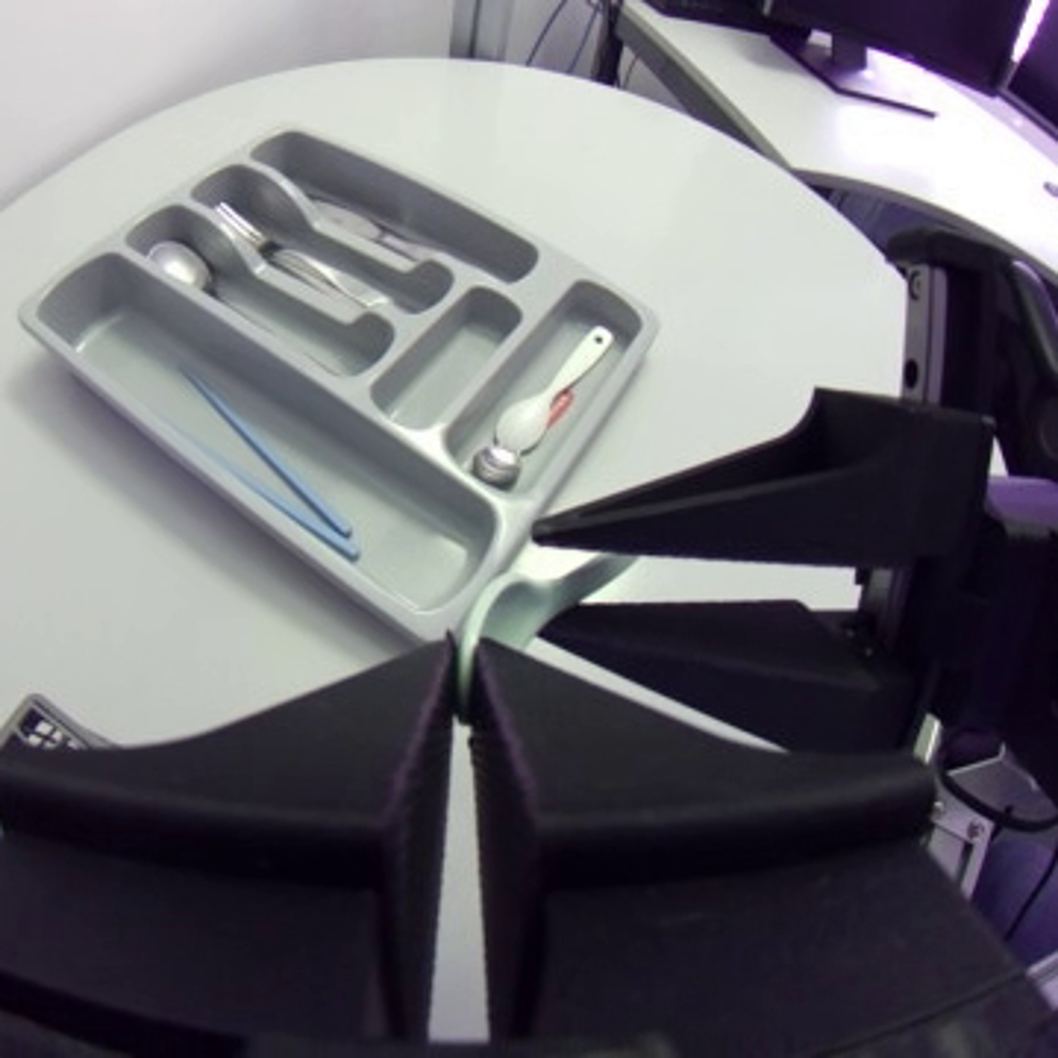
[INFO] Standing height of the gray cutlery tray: 55 mm
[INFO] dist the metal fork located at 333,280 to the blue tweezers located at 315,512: 189 mm
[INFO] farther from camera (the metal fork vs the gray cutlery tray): The metal fork
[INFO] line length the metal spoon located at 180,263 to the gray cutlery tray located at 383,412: 219 mm
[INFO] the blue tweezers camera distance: 380 mm
